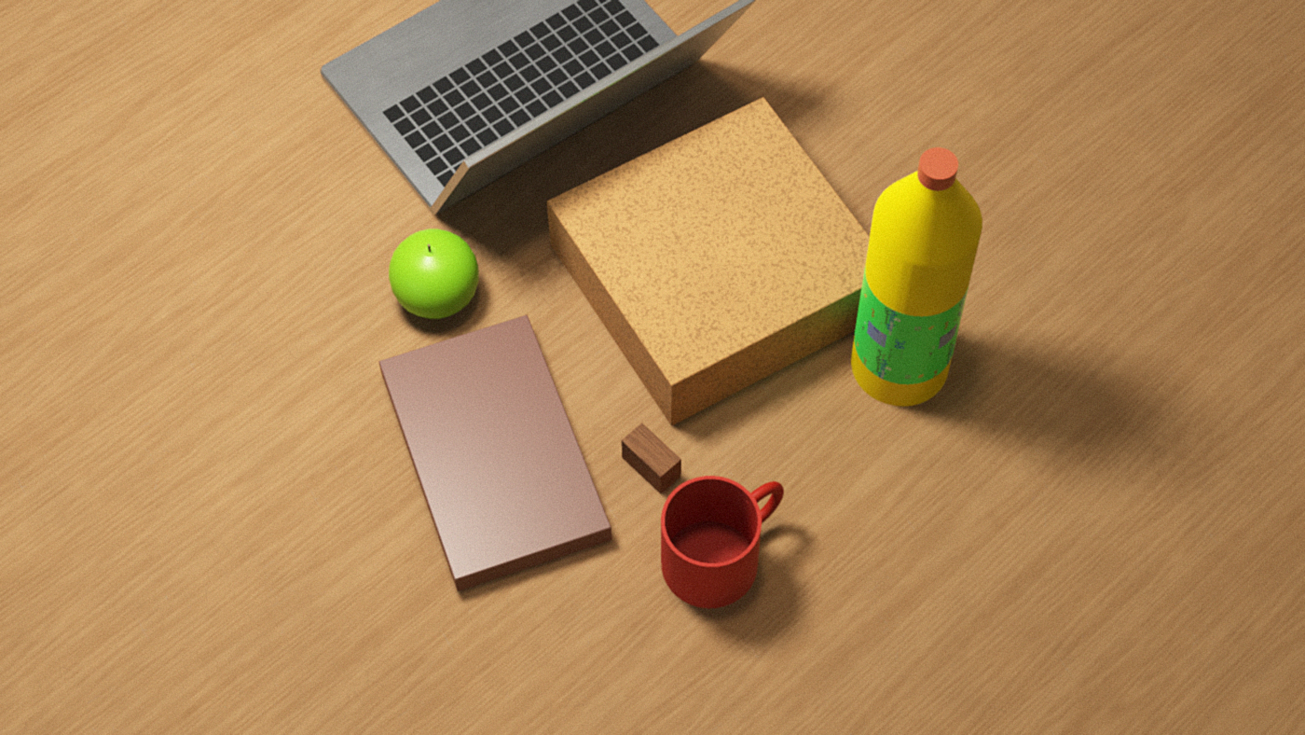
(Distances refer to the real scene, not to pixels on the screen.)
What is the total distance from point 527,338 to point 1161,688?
625mm

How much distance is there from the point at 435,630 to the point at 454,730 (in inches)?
3.58

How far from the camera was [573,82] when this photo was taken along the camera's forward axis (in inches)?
80.04

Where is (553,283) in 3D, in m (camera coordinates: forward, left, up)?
(1.934, 0.092, 0.078)

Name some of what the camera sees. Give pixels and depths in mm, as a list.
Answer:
- laptop (505, 82): 2032 mm
- box (714, 258): 1858 mm

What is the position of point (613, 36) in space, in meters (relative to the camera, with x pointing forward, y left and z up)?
(2.059, 0.038, 0.325)

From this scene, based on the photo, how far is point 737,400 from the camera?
1.871m

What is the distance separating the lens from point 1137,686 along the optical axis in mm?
1736

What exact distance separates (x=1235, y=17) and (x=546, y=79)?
688 mm

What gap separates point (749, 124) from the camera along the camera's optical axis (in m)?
1.930

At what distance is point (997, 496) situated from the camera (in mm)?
1823

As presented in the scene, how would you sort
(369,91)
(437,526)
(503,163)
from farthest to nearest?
(369,91) → (503,163) → (437,526)

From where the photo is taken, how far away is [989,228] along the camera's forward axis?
196.1 cm

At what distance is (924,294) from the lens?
1.703 metres

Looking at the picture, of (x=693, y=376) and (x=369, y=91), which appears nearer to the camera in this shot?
(x=693, y=376)

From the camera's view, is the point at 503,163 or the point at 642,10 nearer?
the point at 503,163

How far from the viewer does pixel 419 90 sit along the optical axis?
79.84 inches

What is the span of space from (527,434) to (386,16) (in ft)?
1.674
